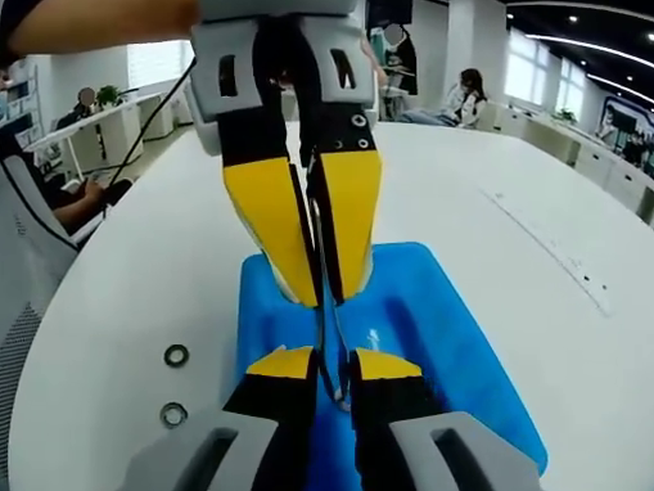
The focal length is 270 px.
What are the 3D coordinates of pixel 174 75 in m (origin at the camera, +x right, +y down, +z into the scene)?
(-2.529, -2.700, 3.254)

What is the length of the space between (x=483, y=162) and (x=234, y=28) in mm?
579

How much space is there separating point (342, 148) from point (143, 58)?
515.1 cm

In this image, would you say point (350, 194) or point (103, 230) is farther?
point (103, 230)

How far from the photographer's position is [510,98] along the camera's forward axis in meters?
3.596

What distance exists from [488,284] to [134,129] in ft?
12.334

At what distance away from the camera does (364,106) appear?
0.310ft

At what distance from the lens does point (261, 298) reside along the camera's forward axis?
0.169 meters

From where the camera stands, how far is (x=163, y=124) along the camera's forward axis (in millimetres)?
3163

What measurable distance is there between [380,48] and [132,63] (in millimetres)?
4263

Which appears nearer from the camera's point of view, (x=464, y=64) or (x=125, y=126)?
(x=125, y=126)

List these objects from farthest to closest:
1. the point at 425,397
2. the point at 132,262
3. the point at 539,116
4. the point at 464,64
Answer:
the point at 464,64 > the point at 539,116 > the point at 132,262 > the point at 425,397

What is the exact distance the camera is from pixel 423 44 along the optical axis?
333.9 centimetres

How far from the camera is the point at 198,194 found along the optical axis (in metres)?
0.348

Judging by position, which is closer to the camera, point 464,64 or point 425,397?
point 425,397

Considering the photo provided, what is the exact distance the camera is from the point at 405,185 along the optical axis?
1.264 feet

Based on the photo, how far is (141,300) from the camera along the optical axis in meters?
0.193

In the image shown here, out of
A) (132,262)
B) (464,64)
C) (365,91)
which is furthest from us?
(464,64)

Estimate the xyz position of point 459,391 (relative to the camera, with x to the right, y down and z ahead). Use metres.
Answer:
(0.075, 0.086, 0.128)

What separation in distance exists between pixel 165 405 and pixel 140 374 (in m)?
0.031

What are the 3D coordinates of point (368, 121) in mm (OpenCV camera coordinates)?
(15, -45, 91)

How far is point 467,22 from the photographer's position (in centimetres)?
253.5

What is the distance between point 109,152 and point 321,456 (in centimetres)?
377.0
